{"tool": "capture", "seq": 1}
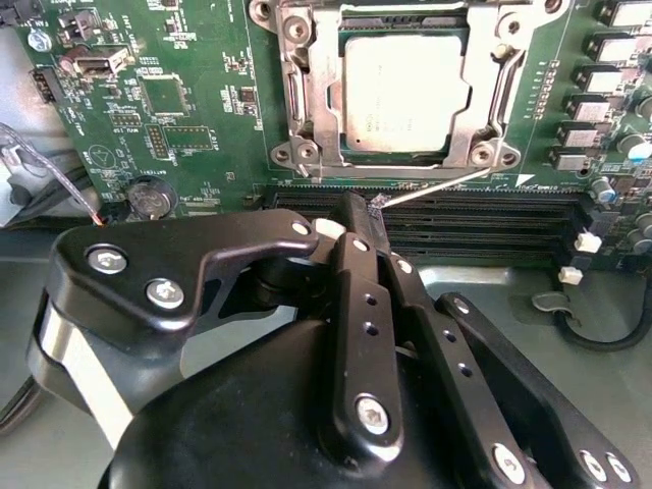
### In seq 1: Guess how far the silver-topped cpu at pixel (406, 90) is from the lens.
5.6 in

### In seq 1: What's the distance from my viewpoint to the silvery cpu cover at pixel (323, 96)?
5.8 in

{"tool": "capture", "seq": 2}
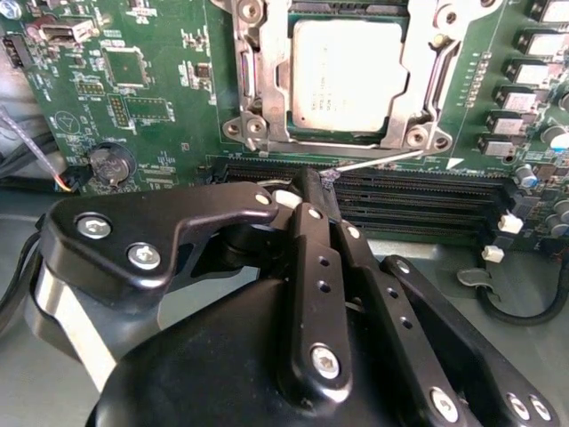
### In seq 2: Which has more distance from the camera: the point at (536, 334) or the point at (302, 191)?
the point at (536, 334)

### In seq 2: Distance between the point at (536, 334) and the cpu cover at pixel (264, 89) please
6.4 in

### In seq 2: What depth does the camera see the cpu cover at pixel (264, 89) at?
5.6 in

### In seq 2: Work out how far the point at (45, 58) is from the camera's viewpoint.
6.0 in

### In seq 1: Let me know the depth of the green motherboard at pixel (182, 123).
6.6 in

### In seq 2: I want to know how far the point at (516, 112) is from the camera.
5.5 in

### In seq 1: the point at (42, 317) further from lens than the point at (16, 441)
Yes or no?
no

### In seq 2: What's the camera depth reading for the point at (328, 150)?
6.4 in

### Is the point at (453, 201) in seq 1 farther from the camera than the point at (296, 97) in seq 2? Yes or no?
yes

